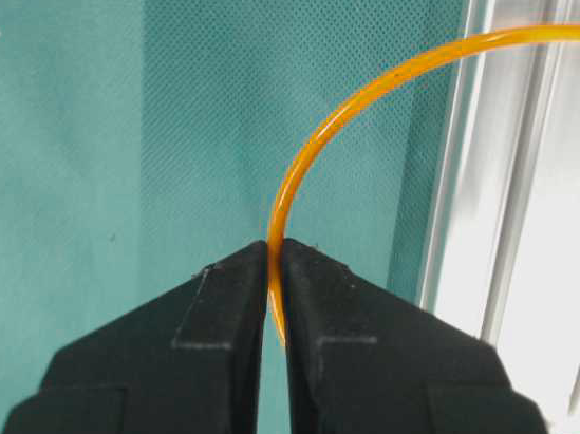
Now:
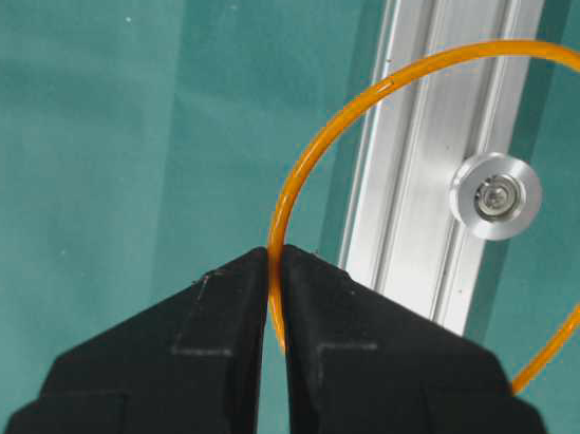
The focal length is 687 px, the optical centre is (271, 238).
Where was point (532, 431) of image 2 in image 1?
on the gripper
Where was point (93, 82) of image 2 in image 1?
out of view
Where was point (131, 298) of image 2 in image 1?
[119, 129]
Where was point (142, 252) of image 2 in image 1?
[129, 46]
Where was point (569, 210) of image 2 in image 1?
out of view
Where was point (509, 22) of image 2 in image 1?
out of view
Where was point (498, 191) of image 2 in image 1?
out of view
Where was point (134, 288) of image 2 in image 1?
[123, 111]
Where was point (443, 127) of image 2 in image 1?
out of view
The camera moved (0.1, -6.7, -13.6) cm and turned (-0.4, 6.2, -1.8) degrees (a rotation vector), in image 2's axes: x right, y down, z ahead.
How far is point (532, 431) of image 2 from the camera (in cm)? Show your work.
Match in image 1: it moves with the camera, so can't triangulate
Depth: about 7.2 cm
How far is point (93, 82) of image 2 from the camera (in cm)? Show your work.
Match in image 1: out of view, so can't triangulate
Depth: about 30.6 cm
